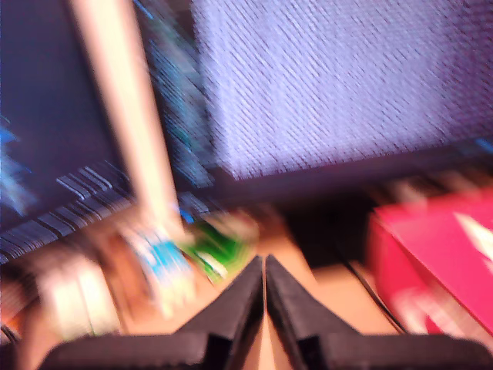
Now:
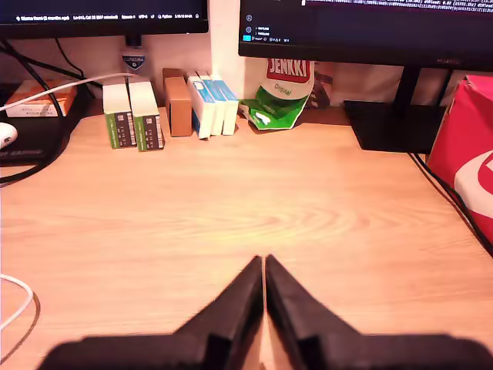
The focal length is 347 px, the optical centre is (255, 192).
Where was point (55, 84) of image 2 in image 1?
out of view
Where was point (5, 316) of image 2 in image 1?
out of view
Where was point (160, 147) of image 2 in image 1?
hidden
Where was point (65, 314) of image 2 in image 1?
out of view
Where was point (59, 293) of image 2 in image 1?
out of view
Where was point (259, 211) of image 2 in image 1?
out of view
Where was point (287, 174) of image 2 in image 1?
hidden
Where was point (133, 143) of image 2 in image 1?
hidden
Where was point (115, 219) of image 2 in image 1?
out of view
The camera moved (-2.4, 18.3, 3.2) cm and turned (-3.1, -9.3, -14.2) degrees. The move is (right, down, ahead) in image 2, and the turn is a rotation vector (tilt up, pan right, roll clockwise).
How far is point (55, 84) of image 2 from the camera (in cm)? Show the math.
Same point in image 1: out of view, so can't triangulate
Depth ≈ 51.1 cm
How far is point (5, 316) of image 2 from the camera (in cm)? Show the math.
Same point in image 1: out of view, so can't triangulate
Depth ≈ 24.6 cm
